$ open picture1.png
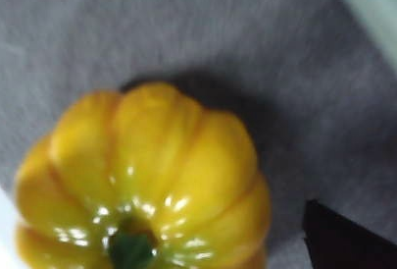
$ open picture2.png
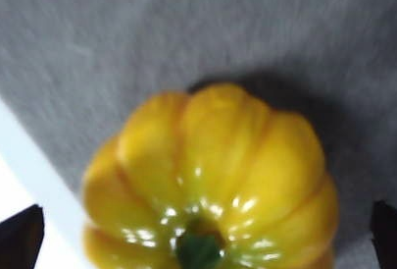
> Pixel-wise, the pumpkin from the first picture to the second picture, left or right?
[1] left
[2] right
[2] right
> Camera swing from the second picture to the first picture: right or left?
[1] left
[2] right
[2] right
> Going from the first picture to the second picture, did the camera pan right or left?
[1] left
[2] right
[1] left
